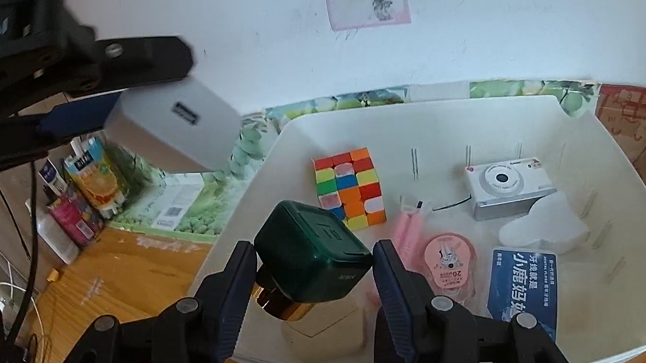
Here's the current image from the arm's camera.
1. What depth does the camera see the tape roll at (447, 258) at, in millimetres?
208 millimetres.
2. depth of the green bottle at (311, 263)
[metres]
0.099 metres.
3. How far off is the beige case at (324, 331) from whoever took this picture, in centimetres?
18.6 centimetres.
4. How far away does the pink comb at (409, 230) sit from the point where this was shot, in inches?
9.4 inches.
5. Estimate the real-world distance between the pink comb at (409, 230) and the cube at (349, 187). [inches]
2.5 inches.
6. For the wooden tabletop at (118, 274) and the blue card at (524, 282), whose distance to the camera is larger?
The wooden tabletop.
